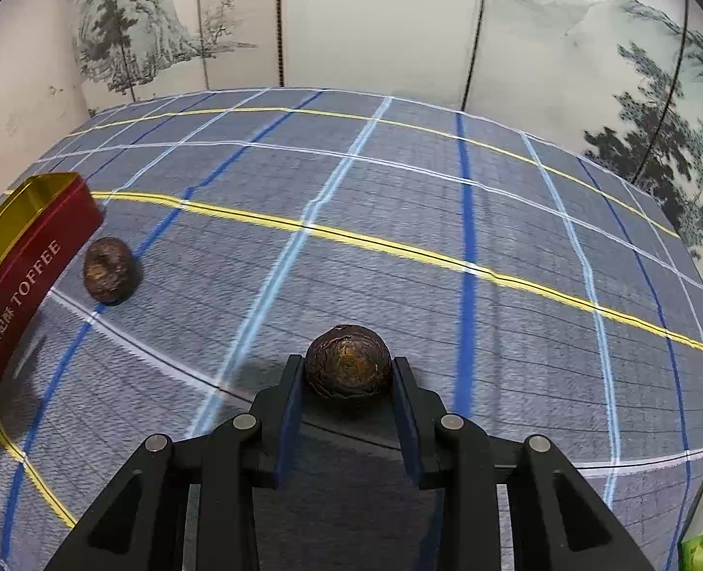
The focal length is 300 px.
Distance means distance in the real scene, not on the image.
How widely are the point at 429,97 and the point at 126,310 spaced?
30.52 inches

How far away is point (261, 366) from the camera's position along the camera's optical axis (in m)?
0.127

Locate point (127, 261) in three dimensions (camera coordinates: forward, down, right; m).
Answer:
(0.139, -0.015, -0.130)

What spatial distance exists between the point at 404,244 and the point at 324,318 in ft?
0.233

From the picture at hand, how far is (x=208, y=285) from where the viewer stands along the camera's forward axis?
0.154 meters

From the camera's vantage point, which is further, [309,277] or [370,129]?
[370,129]

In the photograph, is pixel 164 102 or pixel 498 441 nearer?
pixel 498 441

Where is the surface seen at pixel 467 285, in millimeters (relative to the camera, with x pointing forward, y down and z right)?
(163, 0, 66)

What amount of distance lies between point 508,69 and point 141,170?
75.0 cm

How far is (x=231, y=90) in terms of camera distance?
426 mm

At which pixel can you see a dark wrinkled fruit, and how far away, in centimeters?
(348, 361), 10.8 centimeters

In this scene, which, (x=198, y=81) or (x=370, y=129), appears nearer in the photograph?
(x=370, y=129)

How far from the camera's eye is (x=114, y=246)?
135mm

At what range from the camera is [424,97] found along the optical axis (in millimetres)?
642

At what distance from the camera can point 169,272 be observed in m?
0.158

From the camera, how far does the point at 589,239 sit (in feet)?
0.675

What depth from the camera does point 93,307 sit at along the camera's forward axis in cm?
13.7

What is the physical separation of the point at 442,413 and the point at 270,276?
11.4 centimetres
